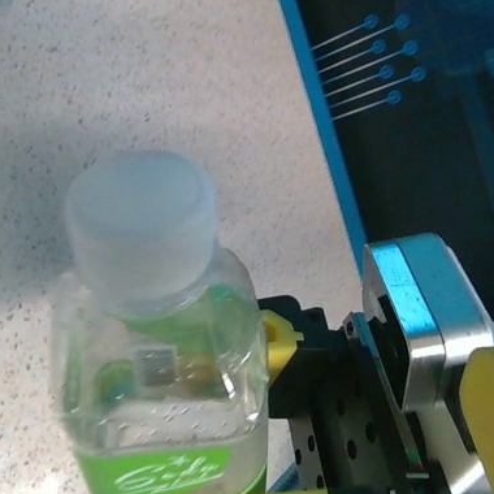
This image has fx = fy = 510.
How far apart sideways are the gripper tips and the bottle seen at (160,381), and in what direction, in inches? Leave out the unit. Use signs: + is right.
-0.5
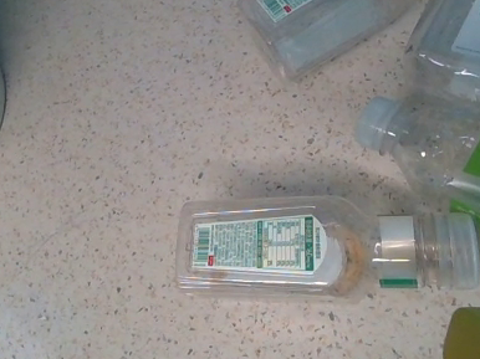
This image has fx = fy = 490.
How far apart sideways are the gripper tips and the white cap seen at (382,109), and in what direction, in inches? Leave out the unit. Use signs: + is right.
+4.3
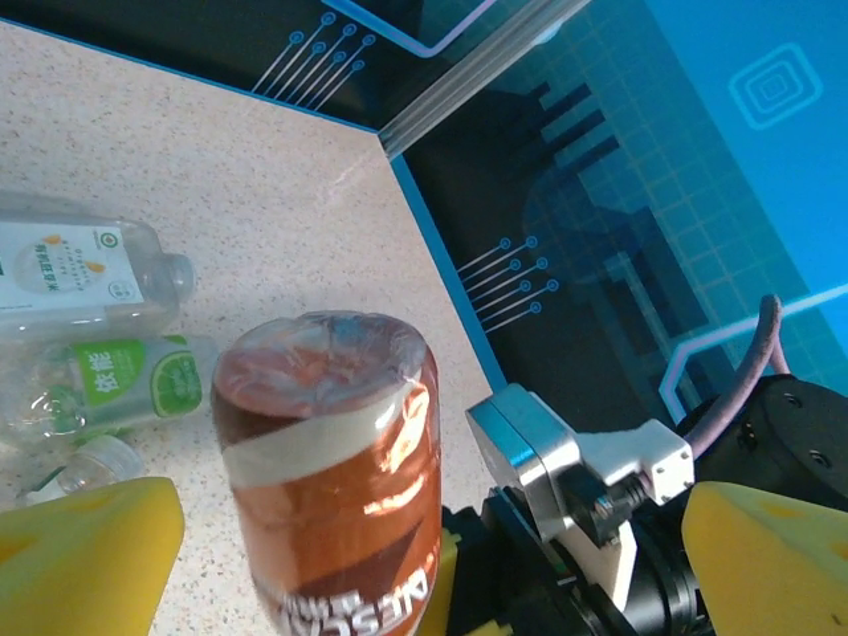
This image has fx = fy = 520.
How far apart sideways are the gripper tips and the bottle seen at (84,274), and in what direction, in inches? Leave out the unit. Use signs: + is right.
-8.9
